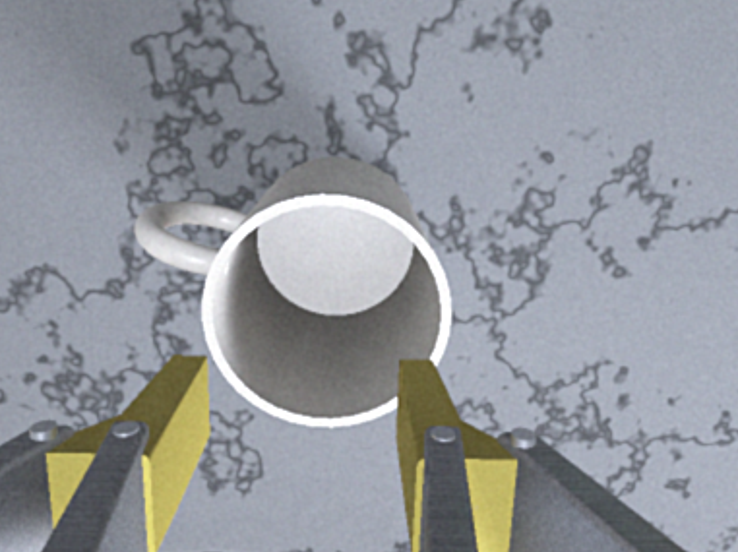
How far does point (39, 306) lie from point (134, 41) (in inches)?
5.48

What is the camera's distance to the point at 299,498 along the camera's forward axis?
0.330 meters

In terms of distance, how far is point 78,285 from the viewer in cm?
28.7

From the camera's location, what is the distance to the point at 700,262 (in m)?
0.291

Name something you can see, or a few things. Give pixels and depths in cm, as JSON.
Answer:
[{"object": "mug", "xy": [314, 289], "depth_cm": 28.6}]

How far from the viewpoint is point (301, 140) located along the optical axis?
0.876 ft

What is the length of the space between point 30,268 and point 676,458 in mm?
354

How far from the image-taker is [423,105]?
0.263 metres

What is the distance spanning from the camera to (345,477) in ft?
1.070

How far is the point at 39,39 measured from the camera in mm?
250

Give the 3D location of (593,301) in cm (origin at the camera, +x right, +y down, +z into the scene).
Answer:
(11.4, 1.2, 29.7)

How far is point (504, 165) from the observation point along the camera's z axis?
273 mm

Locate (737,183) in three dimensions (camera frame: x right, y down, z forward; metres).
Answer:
(0.177, -0.045, 0.279)
